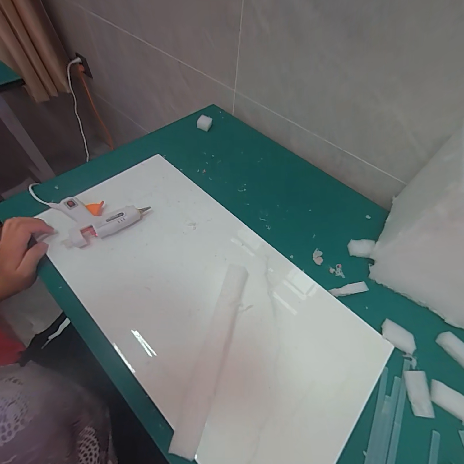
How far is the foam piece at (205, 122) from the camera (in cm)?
66.4
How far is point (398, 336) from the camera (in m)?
0.382
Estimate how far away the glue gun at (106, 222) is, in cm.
45.8
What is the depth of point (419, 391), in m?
0.343
